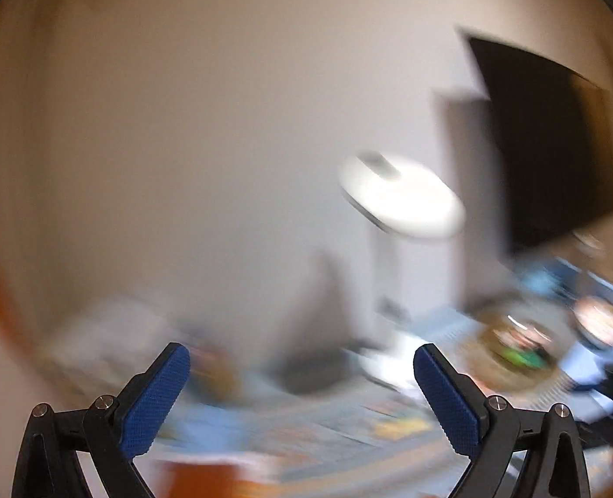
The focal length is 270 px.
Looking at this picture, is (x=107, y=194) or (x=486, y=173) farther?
(x=486, y=173)

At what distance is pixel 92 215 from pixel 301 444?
648mm

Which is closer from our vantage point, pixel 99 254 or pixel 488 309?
pixel 99 254

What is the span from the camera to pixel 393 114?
467mm

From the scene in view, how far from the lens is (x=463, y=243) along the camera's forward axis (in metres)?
0.551

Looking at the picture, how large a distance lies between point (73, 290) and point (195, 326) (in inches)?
14.70

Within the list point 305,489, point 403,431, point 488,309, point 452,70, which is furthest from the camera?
point 488,309

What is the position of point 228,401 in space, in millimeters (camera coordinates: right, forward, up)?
(-170, 500, -329)

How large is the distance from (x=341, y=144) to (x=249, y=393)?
569 millimetres

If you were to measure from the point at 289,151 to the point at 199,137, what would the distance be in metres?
0.174

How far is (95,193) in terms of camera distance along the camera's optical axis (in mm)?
451

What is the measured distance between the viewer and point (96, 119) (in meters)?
0.402

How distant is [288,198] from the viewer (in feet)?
1.636

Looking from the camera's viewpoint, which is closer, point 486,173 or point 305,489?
point 305,489

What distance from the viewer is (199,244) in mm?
508

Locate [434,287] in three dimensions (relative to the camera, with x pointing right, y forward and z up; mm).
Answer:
(302, 576, -85)

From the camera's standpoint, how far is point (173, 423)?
0.397 m

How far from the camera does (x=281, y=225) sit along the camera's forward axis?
1.679 feet

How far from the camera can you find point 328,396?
49.0cm

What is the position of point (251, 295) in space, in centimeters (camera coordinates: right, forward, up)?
(-11.4, 54.5, -9.5)

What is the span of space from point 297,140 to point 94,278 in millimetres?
568

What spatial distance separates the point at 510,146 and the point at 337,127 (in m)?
0.368

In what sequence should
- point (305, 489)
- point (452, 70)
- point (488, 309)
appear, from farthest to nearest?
point (488, 309) > point (452, 70) > point (305, 489)
